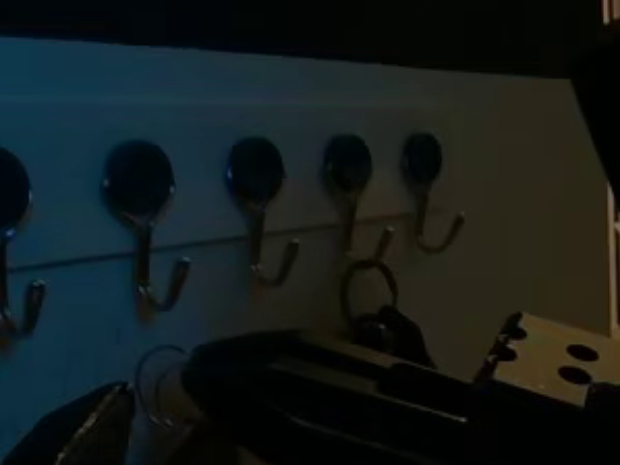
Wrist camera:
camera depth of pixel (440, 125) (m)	0.309
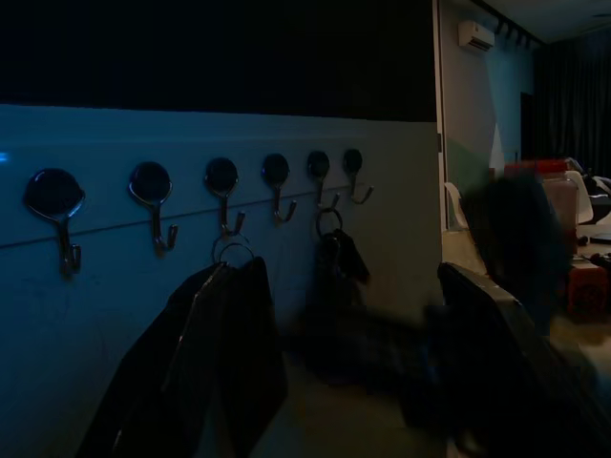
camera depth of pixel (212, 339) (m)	0.093
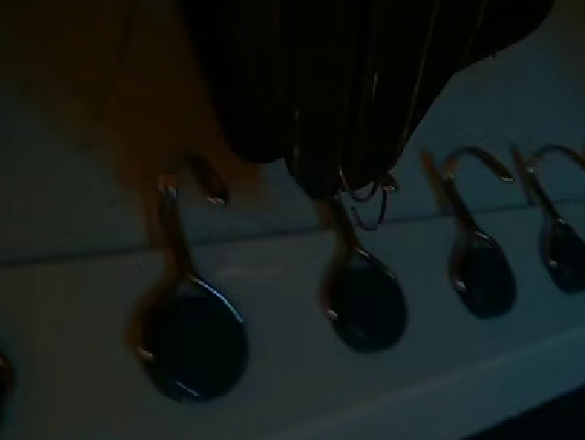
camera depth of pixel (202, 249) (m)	0.112
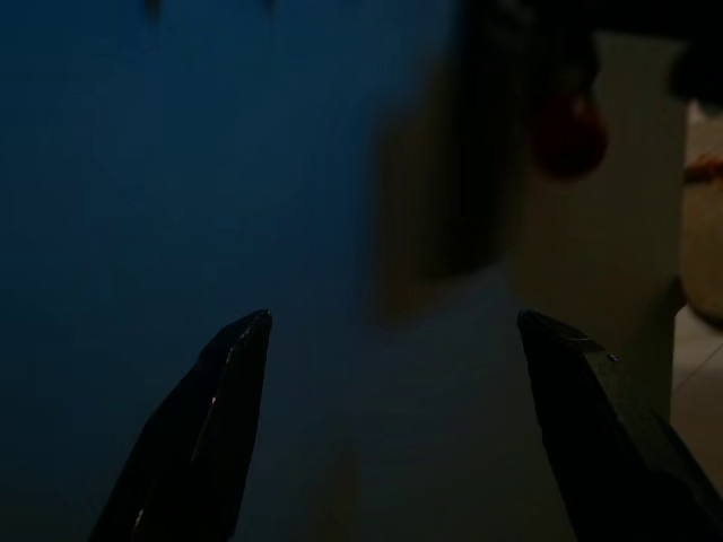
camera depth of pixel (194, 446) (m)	0.068
